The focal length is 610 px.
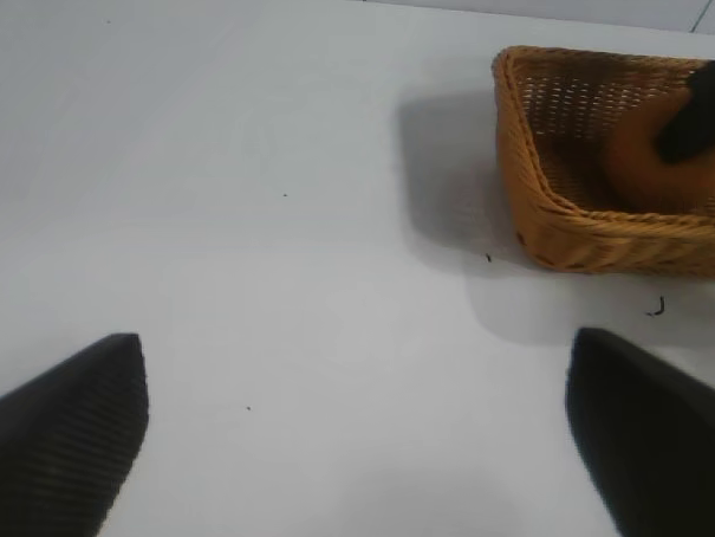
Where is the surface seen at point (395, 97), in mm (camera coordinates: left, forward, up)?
(-36, 580, 164)

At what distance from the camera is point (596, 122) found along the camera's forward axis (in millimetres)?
533

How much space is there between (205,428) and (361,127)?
0.985 feet

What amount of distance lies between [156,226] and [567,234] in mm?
295

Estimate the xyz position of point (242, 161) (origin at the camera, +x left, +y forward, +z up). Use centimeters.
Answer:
(9.6, 50.9, 9.0)

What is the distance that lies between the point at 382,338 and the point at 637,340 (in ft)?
0.609

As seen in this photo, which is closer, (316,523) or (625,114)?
(316,523)

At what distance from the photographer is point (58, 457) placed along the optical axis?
0.306 feet

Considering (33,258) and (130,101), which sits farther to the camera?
(130,101)

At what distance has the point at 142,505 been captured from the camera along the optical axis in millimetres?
347

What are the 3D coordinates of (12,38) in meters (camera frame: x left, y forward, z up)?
(0.323, 0.574, 0.216)

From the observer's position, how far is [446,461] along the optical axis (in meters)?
0.377

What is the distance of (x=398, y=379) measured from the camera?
1.334 feet

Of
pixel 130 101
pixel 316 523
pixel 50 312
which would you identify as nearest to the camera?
pixel 316 523

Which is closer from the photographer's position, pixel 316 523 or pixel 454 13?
pixel 316 523

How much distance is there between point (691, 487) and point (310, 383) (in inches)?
12.82

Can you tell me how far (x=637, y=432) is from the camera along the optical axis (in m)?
0.100

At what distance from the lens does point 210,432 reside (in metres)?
0.374

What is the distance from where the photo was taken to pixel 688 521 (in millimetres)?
86

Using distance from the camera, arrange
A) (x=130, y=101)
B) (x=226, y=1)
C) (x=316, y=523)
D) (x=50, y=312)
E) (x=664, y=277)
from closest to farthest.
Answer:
(x=316, y=523) < (x=50, y=312) < (x=664, y=277) < (x=130, y=101) < (x=226, y=1)

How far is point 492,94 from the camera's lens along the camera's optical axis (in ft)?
1.959

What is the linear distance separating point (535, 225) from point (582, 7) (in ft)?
1.287

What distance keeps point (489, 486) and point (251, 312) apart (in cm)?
19.0
